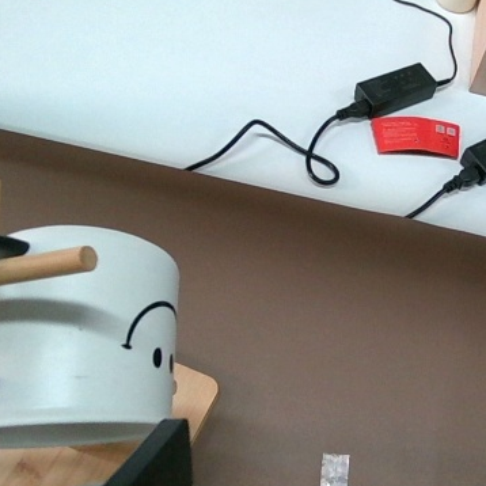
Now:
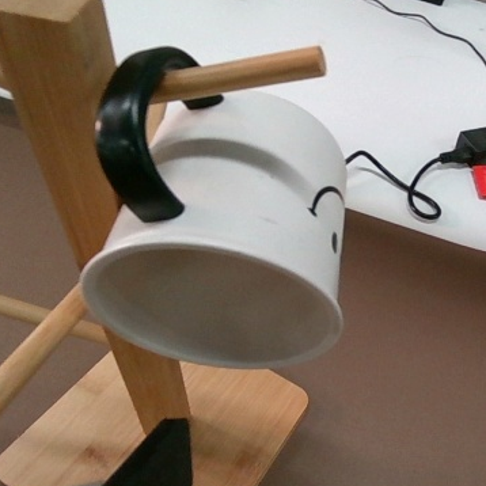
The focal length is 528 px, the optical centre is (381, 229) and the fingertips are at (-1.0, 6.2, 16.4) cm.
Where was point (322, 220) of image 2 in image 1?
[139, 347]
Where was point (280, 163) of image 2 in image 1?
[89, 311]
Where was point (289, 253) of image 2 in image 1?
[104, 401]
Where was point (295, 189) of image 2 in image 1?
[106, 332]
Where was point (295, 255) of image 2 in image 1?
[110, 401]
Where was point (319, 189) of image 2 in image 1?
[134, 317]
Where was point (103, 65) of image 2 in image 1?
out of view
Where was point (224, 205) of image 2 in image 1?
[35, 373]
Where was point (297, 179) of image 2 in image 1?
[109, 320]
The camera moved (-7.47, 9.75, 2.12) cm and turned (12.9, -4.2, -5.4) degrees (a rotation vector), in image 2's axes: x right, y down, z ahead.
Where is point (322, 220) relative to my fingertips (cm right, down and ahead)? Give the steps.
In image 1: (139, 347)
Lens distortion: small
Without the rotation = (139, 347) rotated by (-12.9, 4.2, 5.4) degrees = (153, 451)
Shift in y = 451 - 220 = 231 px
Pixels from centre = 451 - 229 = 222 px
Depth = (focal length * move down - pixels from centre * move ahead) / shift = (528 * 9.75 - 222 * 2.12) / 231 = (5148 - 470.64) / 231 = 4677.36 / 231 = 20.2 cm
Right of the camera = (x - centre x) * depth / focal length = (322 - 381) * 20.2 / 528 = -2.3 cm
Down from the camera = (y - centre y) * depth / focal length = (220 - 229) * 20.2 / 528 = -0.3 cm
Offset = (right, down, depth) - fingertips = (-2.3, -0.3, 20.2) - (-1.0, 6.2, 16.4) = (-1.3, -6.5, 3.8) cm
If I closed now, would that point be between the fingertips? no
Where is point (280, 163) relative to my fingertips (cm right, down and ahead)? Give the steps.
In image 1: (89, 311)
Lens distortion: small
Without the rotation = (89, 311) rotated by (-12.9, 4.2, 5.4) degrees = (111, 406)
Shift in y = 406 - 163 = 243 px
Pixels from centre = 406 - 229 = 177 px
Depth = (focal length * move down - pixels from centre * move ahead) / shift = (528 * 9.75 - 177 * 2.12) / 243 = (5148 - 375.24) / 243 = 4772.76 / 243 = 19.6 cm
Right of the camera = (x - centre x) * depth / focal length = (280 - 381) * 19.6 / 528 = -3.7 cm
Down from the camera = (y - centre y) * depth / focal length = (163 - 229) * 19.6 / 528 = -2.5 cm
Offset = (right, down, depth) - fingertips = (-3.7, -2.5, 19.6) - (-1.0, 6.2, 16.4) = (-2.7, -8.7, 3.2) cm
If I closed now, would that point be between the fingertips? no
